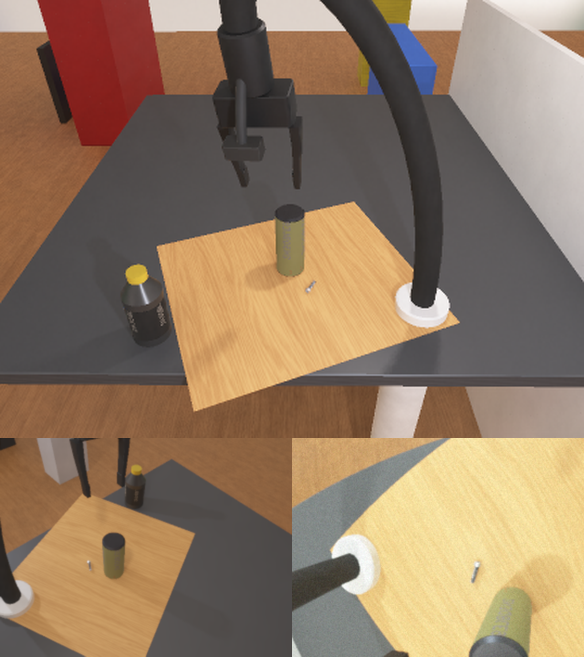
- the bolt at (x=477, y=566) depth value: 311 millimetres
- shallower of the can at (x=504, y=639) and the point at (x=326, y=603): The can at (x=504, y=639)
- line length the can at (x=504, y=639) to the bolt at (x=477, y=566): 135 millimetres
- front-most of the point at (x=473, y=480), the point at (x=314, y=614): The point at (x=473, y=480)
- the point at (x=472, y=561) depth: 322 millimetres
